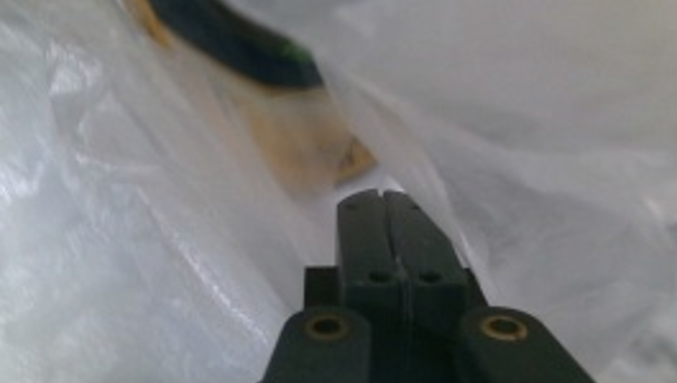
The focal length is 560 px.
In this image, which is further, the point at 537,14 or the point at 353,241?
the point at 537,14

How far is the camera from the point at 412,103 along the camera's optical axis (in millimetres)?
189

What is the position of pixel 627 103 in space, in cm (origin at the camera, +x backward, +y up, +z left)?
(-18.3, 2.9, -9.4)

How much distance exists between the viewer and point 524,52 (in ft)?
0.610

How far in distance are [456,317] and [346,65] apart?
130mm

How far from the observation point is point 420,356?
79 millimetres

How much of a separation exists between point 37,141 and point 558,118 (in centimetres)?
17.4

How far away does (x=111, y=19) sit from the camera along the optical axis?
0.191 metres

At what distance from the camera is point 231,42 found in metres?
0.187

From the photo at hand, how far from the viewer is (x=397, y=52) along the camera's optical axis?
0.192 meters

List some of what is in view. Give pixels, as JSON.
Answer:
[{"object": "bag", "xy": [83, 282]}]

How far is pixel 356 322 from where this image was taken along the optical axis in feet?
0.230

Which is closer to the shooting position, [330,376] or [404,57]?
[330,376]

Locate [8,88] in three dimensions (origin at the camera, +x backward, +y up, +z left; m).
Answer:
(-0.191, 0.036, 0.115)

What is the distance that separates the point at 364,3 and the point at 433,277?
136mm

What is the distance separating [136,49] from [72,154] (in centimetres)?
4.2

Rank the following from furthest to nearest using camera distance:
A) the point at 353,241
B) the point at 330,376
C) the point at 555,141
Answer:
the point at 555,141
the point at 353,241
the point at 330,376

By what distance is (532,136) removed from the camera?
18.5 cm
